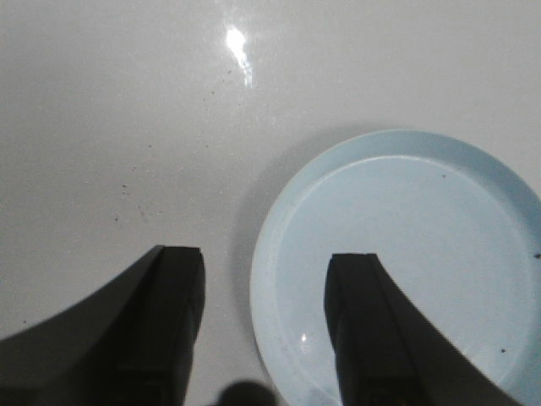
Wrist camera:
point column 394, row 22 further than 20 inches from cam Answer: no
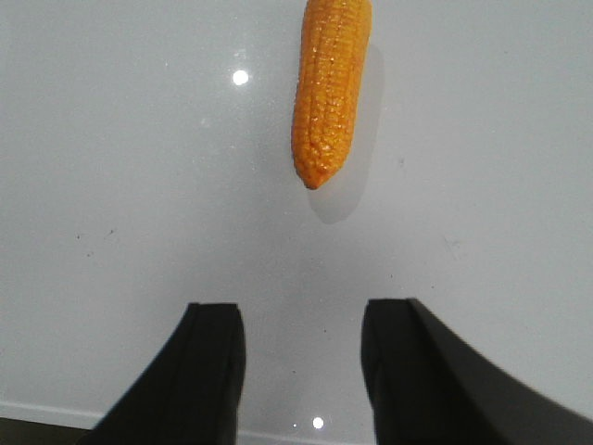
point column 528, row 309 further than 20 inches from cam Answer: no
